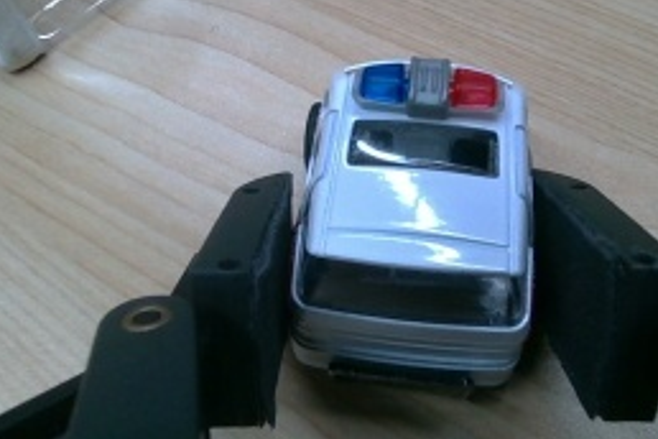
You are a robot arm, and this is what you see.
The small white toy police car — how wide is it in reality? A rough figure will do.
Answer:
Best guess: 33 mm.
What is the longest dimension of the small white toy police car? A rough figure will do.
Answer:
Probably 51 mm.
